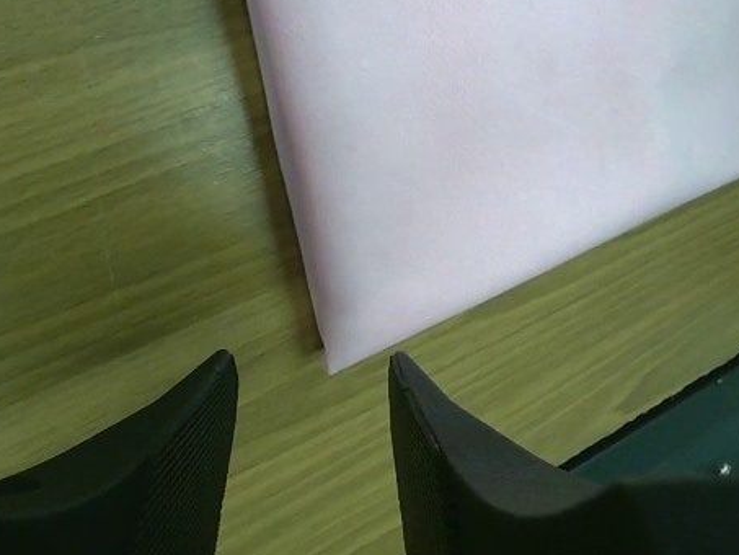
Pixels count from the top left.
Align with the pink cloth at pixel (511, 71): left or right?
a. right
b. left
a.
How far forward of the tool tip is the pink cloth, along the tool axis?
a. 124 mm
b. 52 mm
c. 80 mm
c.
